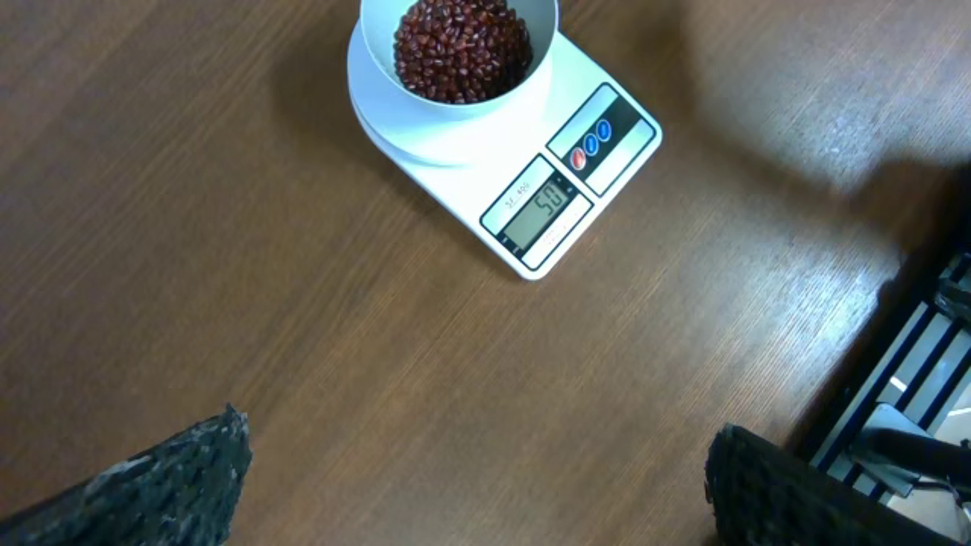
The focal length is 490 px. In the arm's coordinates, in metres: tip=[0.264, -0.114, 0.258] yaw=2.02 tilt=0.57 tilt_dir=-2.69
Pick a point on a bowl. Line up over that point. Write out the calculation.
Bowl: at (375, 28)
Going straight down, the gripper lands at: (486, 361)
Error right in the image ≈ -0.072 m
Error up in the image ≈ 0.213 m
Image right, in the arm's axes = (cos(yaw), sin(yaw)) = (cos(2.02), sin(2.02)) = (-0.434, 0.901)
Image up, in the arm's axes = (-sin(yaw), cos(yaw)) = (-0.901, -0.434)
Move = error right × image right + error up × image up = -0.072 × (-0.434, 0.901) + 0.213 × (-0.901, -0.434) = (-0.161, -0.157) m
New position = tip + move = (0.264, -0.114) + (-0.161, -0.157) = (0.103, -0.271) m
Distance to move = √((-0.161)² + (-0.157)²) = 0.225 m
Lined up to begin with (within 0.02 m)? 0.225 ≥ 0.02, so no
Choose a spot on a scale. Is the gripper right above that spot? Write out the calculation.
Scale: at (527, 167)
Going straight down, the gripper lands at: (486, 361)
Error right in the image ≈ 0.029 m
Error up in the image ≈ 0.138 m
Image right, in the arm's axes = (cos(yaw), sin(yaw)) = (cos(2.02), sin(2.02)) = (-0.434, 0.901)
Image up, in the arm's axes = (-sin(yaw), cos(yaw)) = (-0.901, -0.434)
Move = error right × image right + error up × image up = 0.029 × (-0.434, 0.901) + 0.138 × (-0.901, -0.434) = (-0.137, -0.034) m
New position = tip + move = (0.264, -0.114) + (-0.137, -0.034) = (0.127, -0.148) m
Distance to move = √((-0.137)² + (-0.034)²) = 0.141 m
Lined up (within 0.02 m)? 0.141 ≥ 0.02, so no
